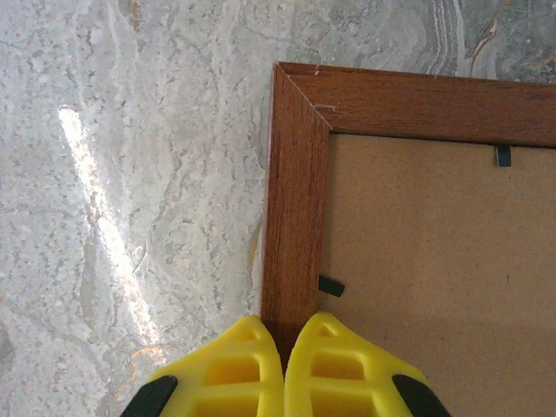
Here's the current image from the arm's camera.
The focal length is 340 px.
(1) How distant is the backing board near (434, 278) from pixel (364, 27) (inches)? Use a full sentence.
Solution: The Euclidean distance from pixel (364, 27) to the backing board near (434, 278) measures 3.4 inches.
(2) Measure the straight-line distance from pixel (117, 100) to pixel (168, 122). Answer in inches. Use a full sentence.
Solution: The direct distance between pixel (117, 100) and pixel (168, 122) works out to 0.7 inches.
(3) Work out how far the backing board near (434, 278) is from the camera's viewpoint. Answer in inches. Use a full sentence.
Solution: The distance from the camera to the backing board near (434, 278) is 4.4 inches.
